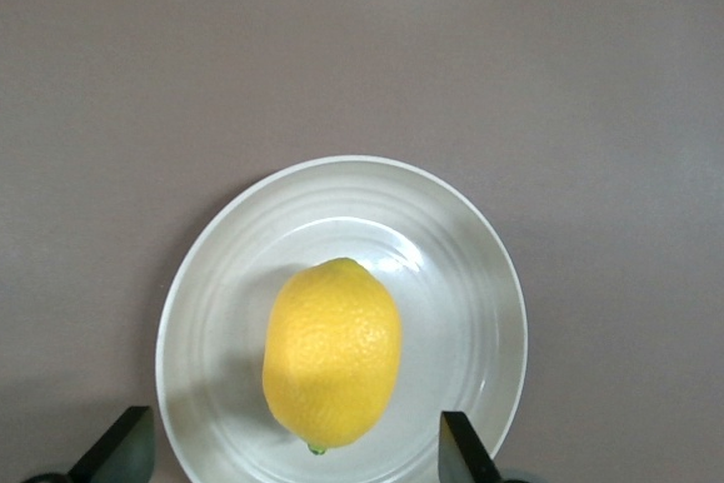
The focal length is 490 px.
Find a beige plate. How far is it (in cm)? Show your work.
Location: (462, 308)
Edges: (155, 350), (527, 350)
Span in pixels = 527 - 155 = 372 px
Physical span: about 19.3 cm
Distance from the camera = focal length * physical span / span in pixels = 490 * 19.3 / 372 = 25.4 cm
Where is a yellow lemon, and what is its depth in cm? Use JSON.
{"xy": [333, 350], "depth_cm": 19.3}
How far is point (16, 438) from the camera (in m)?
0.216
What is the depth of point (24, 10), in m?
0.218
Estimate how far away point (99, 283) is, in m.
0.226
